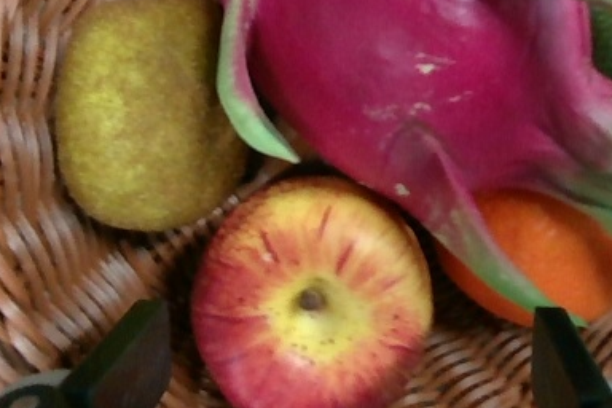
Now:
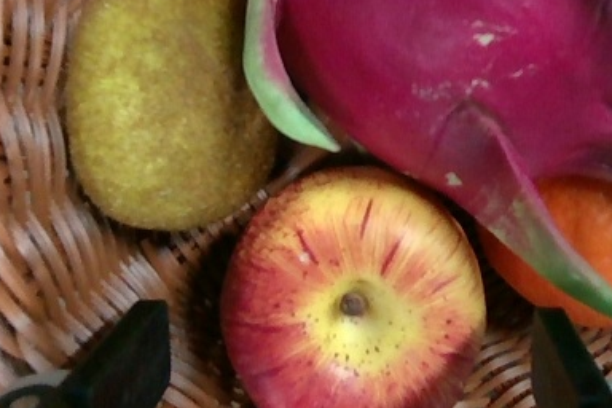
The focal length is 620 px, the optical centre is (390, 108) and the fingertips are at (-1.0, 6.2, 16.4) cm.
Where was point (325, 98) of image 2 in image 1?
[290, 114]
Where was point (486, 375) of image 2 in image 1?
[438, 370]
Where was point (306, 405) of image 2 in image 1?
[266, 390]
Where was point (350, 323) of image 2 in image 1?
[307, 317]
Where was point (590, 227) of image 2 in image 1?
[528, 234]
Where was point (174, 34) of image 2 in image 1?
[155, 55]
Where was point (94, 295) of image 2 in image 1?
[76, 289]
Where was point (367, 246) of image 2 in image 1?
[324, 247]
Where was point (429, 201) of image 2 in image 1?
[382, 208]
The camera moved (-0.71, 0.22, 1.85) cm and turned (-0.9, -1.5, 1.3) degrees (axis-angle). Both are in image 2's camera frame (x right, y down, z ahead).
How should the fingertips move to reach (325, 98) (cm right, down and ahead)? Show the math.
Match in image 1: (290, 114)
Lens distortion: small, but the point shifts too little to triangulate reliably
Depth ≈ 14.6 cm
Right of the camera = (x − centre x) × depth ÷ focal length = (325 − 390) × 14.6 ÷ 620 = -1.5 cm
Down from the camera = (y − centre y) × depth ÷ focal length = (98 − 108) × 14.6 ÷ 620 = -0.2 cm
Offset = (right, down, depth) − fingertips = (-1.5, -0.2, 14.6) − (-1.0, 6.2, 16.4) = (-0.5, -6.4, -1.8) cm
Between the fingers? no
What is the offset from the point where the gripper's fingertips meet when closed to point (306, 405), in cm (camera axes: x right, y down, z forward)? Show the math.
Match in image 1: (266, 390)
Lens distortion: small
Corrected for the turn = (266, 390) rotated by (0.9, 1.5, -1.3) degrees = (290, 380)
Parallax in y = 380 − 405 = -25 px
Pixels from centre = 380 − 108 = 272 px
Depth = (focal length × move down − pixels from centre × move ahead) ÷ parallax = (620 × 0.22 − 272 × 1.85) ÷ (-25) = (136.4 − 503.2) ÷ (-25) = -366.8 ÷ (-25) = 14.7 cm
Right of the camera = (x − centre x) × depth ÷ focal length = (306 − 390) × 14.7 ÷ 620 = -2.0 cm
Down from the camera = (y − centre y) × depth ÷ focal length = (405 − 108) × 14.7 ÷ 620 = 7.0 cm
Offset = (right, down, depth) − fingertips = (-2.0, 7.0, 14.7) − (-1.0, 6.2, 16.4) = (-1.0, 0.8, -1.7) cm
Between the fingers? yes
